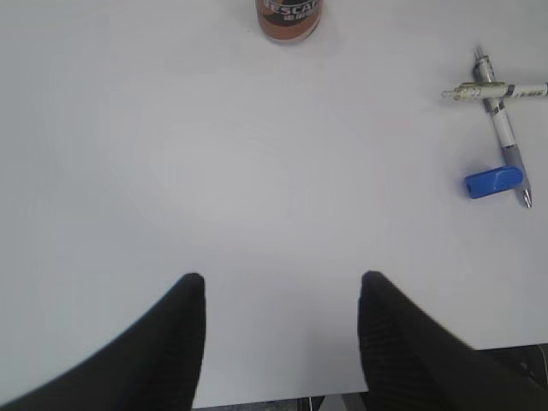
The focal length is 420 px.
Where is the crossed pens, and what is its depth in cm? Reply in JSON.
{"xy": [497, 89], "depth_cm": 36.2}
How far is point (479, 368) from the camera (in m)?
0.073
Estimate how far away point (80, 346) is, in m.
0.363
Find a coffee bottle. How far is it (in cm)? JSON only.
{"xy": [290, 14], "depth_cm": 33.7}
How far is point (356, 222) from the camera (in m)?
0.371
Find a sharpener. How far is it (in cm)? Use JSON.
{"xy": [493, 181], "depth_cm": 33.7}
